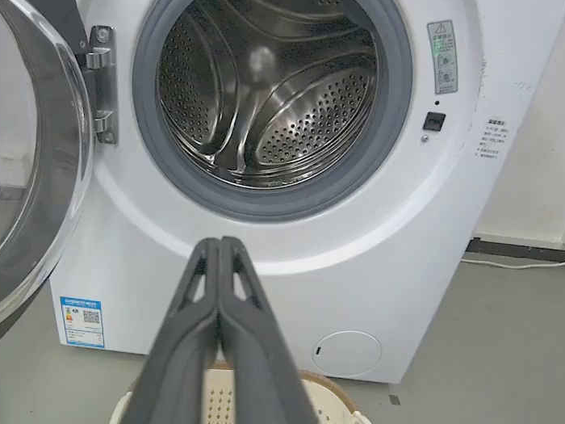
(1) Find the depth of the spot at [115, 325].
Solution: 629 millimetres.
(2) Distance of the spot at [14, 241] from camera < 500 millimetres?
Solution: Yes.
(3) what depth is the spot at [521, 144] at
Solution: 1102 millimetres.
